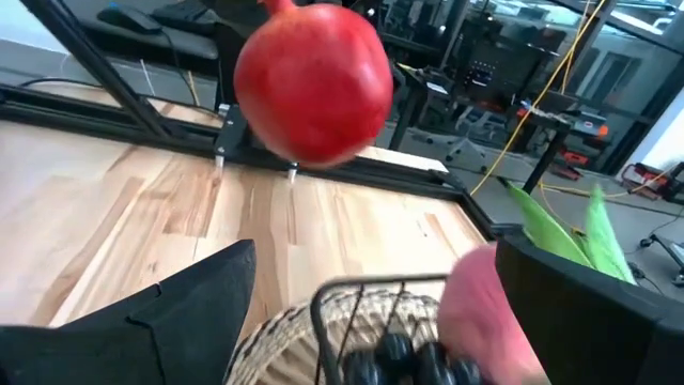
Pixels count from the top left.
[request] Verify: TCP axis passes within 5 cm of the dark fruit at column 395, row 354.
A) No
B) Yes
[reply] A
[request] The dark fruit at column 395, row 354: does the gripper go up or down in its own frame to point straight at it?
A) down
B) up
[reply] A
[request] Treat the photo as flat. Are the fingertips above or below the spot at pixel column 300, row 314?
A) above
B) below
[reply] A
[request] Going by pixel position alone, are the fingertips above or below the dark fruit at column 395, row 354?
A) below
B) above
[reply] B
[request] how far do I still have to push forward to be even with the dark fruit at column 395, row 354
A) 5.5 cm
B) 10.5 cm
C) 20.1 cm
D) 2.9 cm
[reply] D
